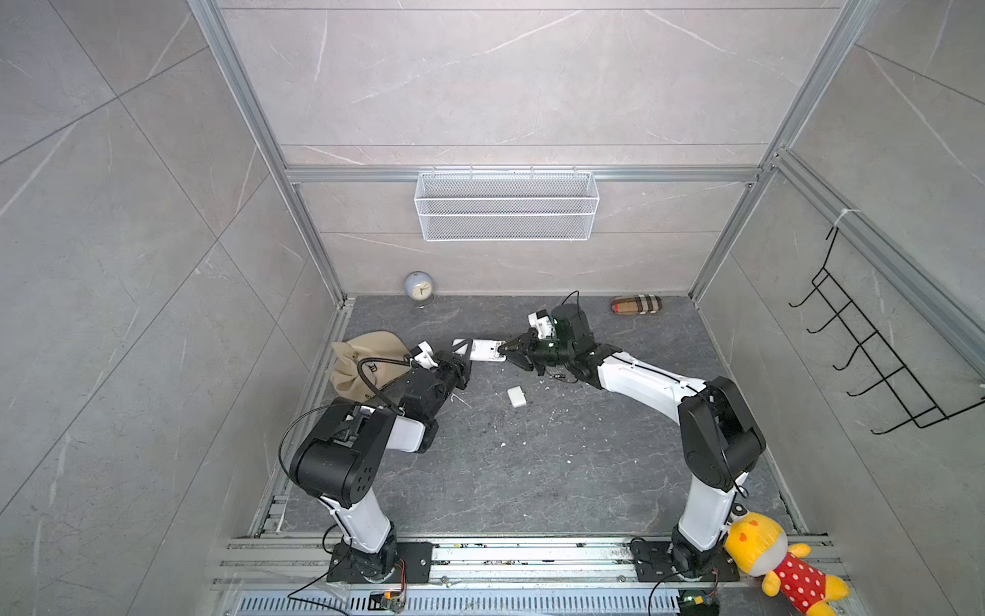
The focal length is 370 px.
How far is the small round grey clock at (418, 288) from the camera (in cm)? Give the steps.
True size ≈ 12.4 cm
Edges: (418, 269), (418, 307)
Size in the image = 307 − 269 = 38 px
Distance from the camera = focal length × true size / size in the image = 370 × 12.4 / 38 = 120.7 cm
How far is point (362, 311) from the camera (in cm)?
118.6
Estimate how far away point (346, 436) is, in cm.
54.8
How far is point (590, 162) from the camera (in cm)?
92.8
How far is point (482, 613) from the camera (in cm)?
70.3
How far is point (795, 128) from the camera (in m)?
0.845
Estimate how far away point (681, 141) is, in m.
0.893
